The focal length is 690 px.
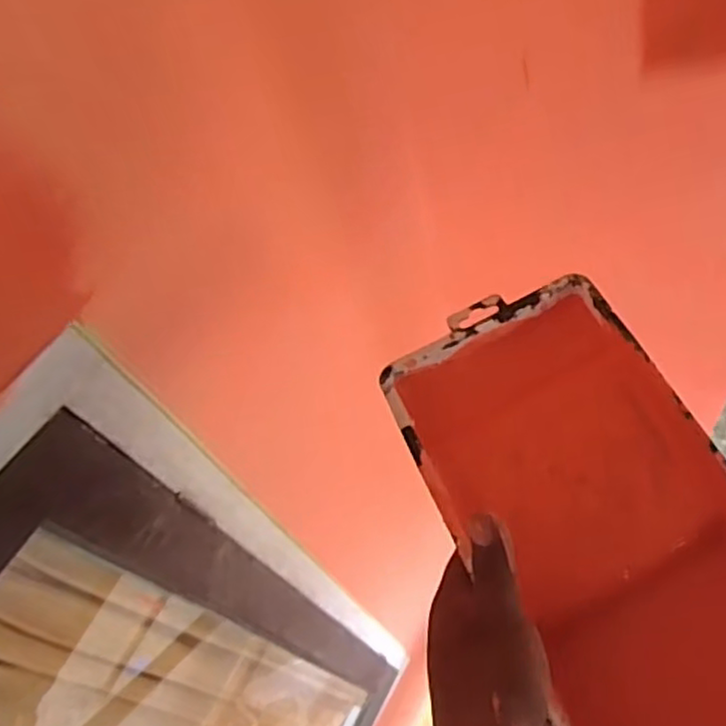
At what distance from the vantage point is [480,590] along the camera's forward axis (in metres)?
0.333

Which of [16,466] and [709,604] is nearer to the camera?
[709,604]

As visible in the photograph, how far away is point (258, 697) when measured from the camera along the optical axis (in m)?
1.876

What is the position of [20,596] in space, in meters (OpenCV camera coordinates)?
(-0.265, 0.190, 0.647)

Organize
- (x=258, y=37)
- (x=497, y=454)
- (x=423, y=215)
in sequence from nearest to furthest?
(x=497, y=454) → (x=258, y=37) → (x=423, y=215)

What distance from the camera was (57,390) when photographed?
0.524 metres

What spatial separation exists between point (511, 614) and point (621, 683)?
0.100 meters

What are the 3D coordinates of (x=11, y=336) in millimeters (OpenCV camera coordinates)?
(-205, -17, 482)

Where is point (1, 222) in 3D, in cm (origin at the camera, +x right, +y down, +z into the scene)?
(-19.3, -8.0, 44.0)

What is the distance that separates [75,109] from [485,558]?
35.1cm

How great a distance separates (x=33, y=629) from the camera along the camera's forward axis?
26.75 inches

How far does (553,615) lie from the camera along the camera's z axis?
38.0cm

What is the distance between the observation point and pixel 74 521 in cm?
58.2

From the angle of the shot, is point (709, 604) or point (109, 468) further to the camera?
point (109, 468)

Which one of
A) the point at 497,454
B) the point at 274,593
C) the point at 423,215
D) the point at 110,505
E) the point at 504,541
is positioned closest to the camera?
the point at 504,541

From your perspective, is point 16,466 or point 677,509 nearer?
point 677,509

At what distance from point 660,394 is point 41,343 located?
396 millimetres

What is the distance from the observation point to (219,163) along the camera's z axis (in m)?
0.575

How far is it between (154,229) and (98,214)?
56mm

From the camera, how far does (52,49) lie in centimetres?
42.2

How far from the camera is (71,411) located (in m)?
0.539

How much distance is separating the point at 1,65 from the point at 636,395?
0.392 meters

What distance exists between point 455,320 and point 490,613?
19.1cm
